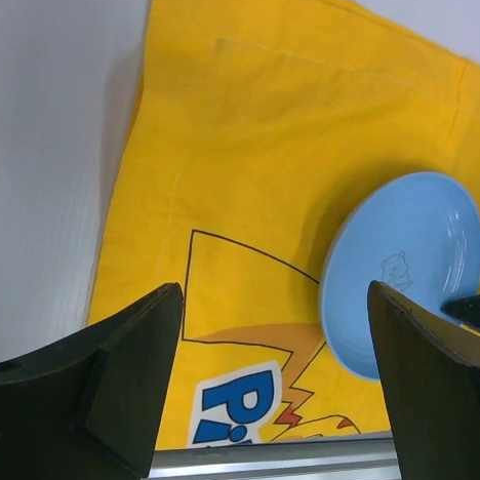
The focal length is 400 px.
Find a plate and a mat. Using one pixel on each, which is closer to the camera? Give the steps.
Plate: pixel (404, 264), depth: about 38.6 cm
Mat: pixel (276, 147), depth: about 31.1 cm
Comparison: 31.1 < 38.6
Answer: mat
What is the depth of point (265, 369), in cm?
36.5
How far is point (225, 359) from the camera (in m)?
0.344
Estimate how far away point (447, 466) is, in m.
0.081
